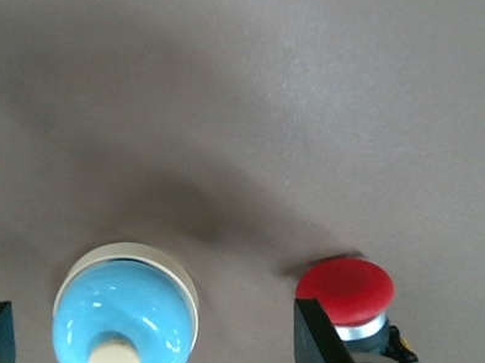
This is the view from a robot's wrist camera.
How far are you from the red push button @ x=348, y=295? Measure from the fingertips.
7.4 centimeters.
